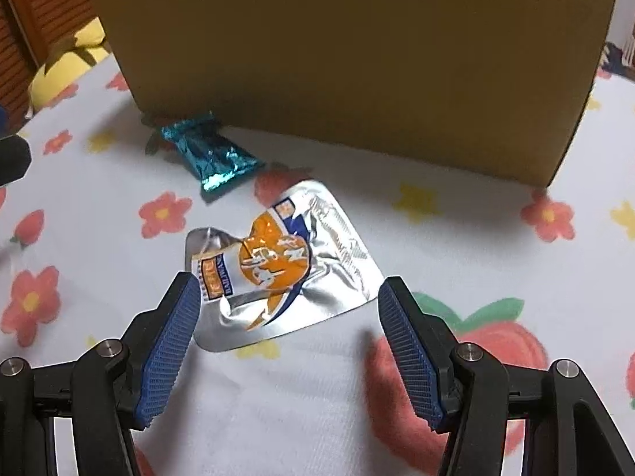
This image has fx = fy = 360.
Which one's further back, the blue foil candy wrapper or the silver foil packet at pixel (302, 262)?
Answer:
Probably the blue foil candy wrapper.
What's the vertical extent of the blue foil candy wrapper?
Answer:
It's 17 millimeters tall.
